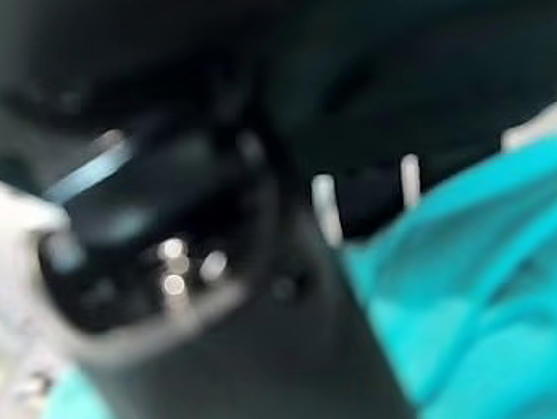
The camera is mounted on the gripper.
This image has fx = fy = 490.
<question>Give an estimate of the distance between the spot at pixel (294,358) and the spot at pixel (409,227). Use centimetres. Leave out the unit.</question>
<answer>7.9</answer>
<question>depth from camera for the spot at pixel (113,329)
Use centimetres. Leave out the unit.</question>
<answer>5.8</answer>
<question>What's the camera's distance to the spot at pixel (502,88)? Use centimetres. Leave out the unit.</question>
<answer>7.3</answer>
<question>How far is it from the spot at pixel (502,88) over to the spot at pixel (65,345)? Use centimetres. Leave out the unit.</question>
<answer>6.9</answer>
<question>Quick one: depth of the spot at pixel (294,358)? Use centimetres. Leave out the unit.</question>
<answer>6.2</answer>
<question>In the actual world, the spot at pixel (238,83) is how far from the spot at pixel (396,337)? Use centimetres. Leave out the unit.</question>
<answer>8.2</answer>
